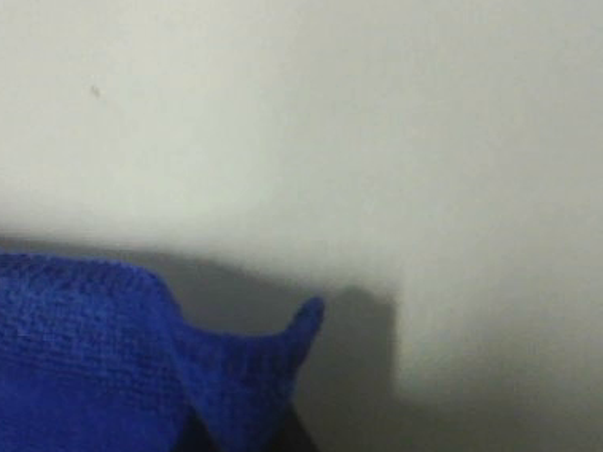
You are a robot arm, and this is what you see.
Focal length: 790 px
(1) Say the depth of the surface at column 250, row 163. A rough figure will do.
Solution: Looks like 13 centimetres.
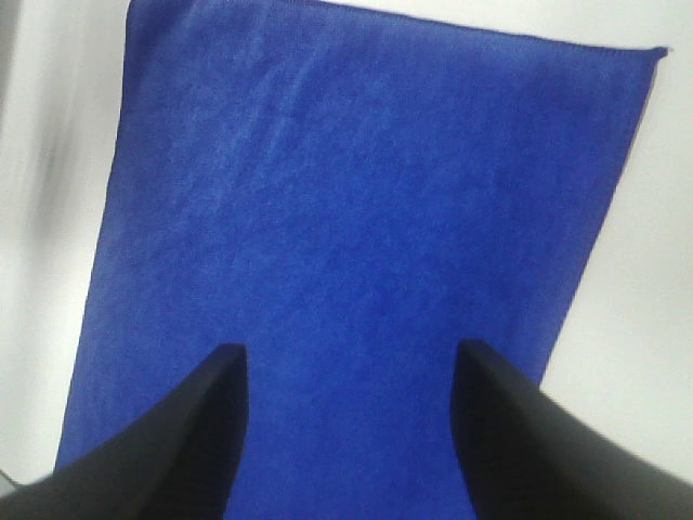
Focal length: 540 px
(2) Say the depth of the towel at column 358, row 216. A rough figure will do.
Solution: Looks like 33 centimetres.
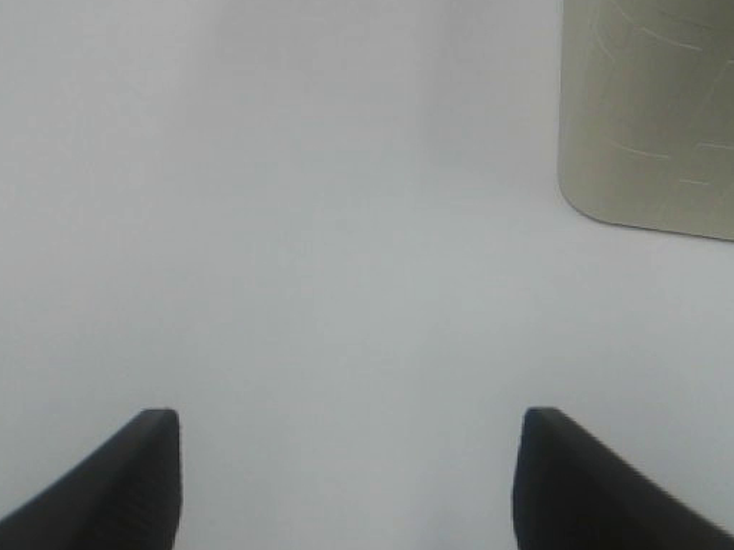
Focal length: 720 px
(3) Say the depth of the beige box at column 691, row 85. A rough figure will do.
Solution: Looks like 32 centimetres.
